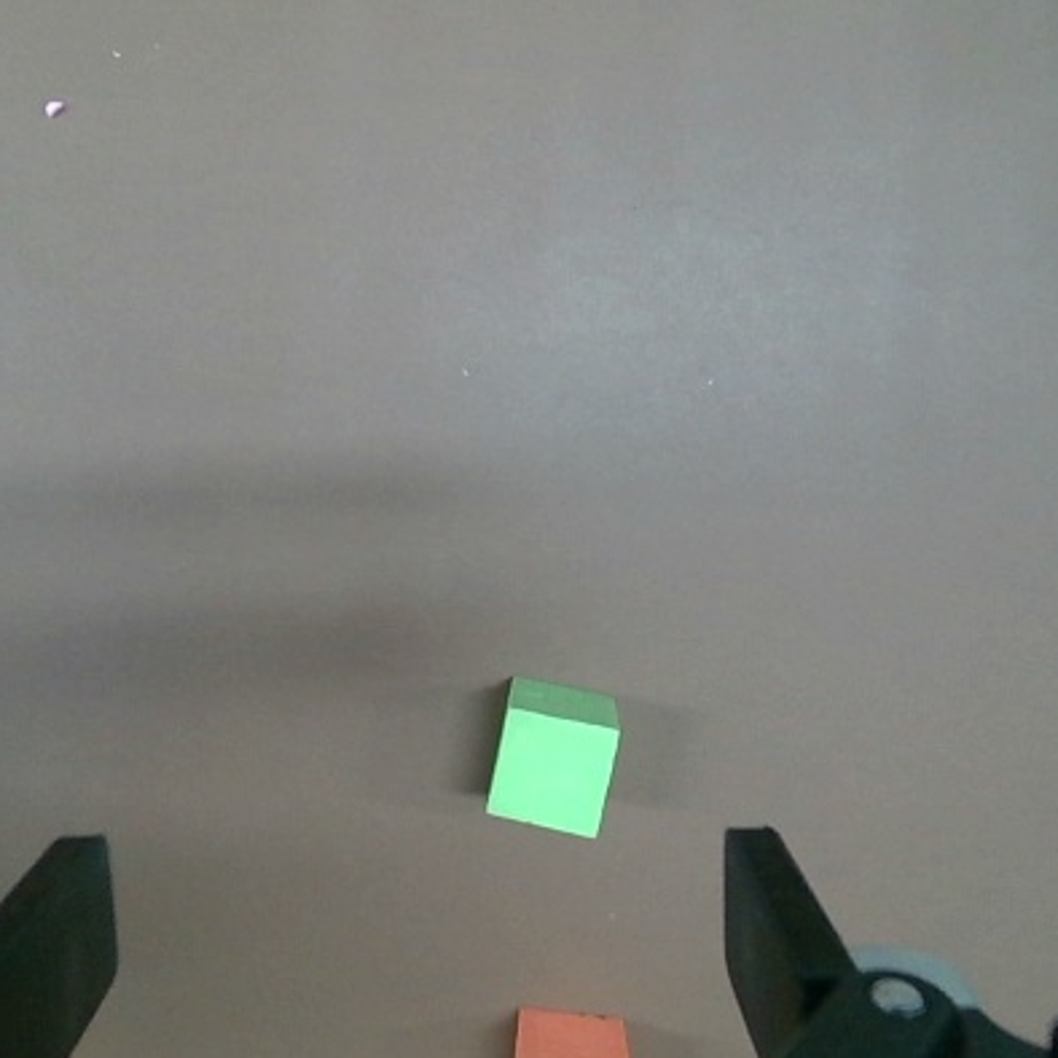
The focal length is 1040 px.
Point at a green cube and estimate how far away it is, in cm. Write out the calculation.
Pixel: (565, 731)
Endpoints: (542, 825), (569, 688)
Apparent span = sqrt((569 - 542)^2 + (825 - 688)^2) = 140 px
Actual span ≈ 7.4 cm
Distance from the camera = focal length * actual span / apparent span = 1040 * 7.4 / 140 = 55.0 cm
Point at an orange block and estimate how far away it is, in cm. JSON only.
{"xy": [570, 1053], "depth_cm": 58.1}
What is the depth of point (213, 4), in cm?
56.6
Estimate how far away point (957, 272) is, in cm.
57.3
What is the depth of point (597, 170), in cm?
57.1
